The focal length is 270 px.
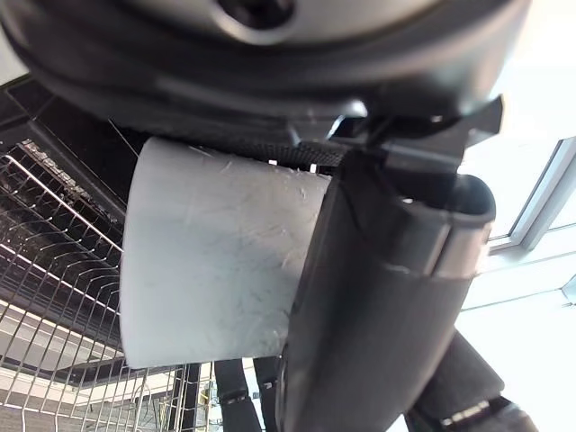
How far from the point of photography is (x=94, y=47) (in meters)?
0.04

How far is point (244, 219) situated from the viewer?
83 mm

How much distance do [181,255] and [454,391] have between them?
83 millimetres

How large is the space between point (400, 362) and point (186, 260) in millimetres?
63

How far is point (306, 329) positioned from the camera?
2.77 inches

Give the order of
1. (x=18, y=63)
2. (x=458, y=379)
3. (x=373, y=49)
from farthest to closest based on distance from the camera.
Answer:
1. (x=18, y=63)
2. (x=458, y=379)
3. (x=373, y=49)

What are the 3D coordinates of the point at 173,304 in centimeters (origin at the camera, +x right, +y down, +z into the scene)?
(-3.8, 2.4, 8.3)

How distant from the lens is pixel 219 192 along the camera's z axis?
8.4 cm

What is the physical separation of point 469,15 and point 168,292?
3.60 inches

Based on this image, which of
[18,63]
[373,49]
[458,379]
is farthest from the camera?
[18,63]

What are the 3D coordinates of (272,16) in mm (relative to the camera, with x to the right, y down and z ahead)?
(-4, -30, 39)

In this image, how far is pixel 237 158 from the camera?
0.290 ft

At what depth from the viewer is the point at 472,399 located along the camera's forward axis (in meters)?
0.07

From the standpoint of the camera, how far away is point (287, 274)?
0.09 m

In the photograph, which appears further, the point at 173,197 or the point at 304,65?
the point at 173,197

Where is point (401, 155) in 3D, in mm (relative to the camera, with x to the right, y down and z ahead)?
(20, -14, 54)

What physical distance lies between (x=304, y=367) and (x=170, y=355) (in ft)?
0.15

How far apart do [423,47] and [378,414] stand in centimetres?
7.9

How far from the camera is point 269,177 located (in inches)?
3.46

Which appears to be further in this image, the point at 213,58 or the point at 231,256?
the point at 231,256

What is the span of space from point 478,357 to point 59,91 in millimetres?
117

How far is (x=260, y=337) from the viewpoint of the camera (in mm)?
90

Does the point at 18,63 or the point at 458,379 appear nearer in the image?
the point at 458,379
